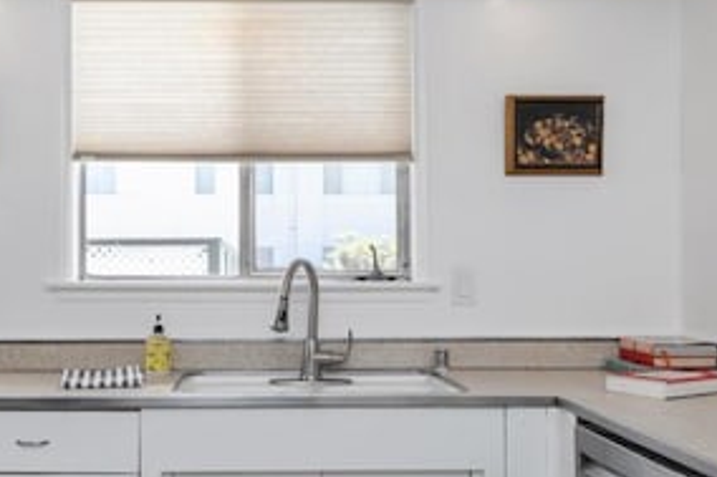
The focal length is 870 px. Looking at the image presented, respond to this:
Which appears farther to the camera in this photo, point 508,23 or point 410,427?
point 508,23

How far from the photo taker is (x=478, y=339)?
2787 millimetres

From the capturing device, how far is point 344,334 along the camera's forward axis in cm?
275

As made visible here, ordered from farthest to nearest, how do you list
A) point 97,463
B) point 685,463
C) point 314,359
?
point 314,359, point 97,463, point 685,463

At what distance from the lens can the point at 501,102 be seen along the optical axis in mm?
2851

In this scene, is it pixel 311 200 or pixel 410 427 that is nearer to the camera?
pixel 410 427

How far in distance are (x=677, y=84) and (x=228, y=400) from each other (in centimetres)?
180

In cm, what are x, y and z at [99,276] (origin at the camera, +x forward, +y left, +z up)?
(283, 86, -13)

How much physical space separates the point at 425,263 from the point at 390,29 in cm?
78

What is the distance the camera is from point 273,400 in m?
2.16

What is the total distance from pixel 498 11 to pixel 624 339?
1110 millimetres

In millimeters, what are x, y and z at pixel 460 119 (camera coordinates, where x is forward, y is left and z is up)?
(2839, -324, 380)

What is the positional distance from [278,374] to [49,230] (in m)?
0.87

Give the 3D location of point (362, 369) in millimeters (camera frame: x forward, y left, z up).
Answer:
(2740, -7, -417)

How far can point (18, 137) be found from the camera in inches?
107

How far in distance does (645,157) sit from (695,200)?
0.70 ft

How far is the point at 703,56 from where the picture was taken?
2749 millimetres

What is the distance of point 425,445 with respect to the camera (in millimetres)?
2200

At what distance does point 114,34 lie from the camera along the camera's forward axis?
2.78 meters

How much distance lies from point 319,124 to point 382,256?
1.58ft

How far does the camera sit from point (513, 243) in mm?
2837

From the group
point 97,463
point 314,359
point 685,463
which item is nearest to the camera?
point 685,463

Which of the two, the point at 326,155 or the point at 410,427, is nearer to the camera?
the point at 410,427
